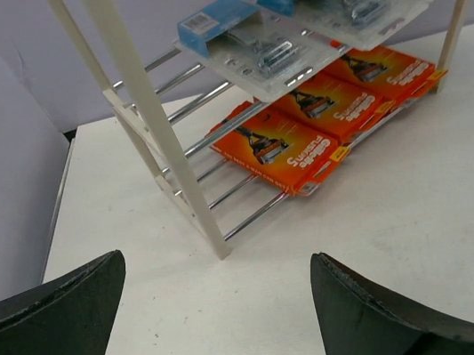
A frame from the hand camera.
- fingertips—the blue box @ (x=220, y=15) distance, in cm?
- 37.0 centimetres.
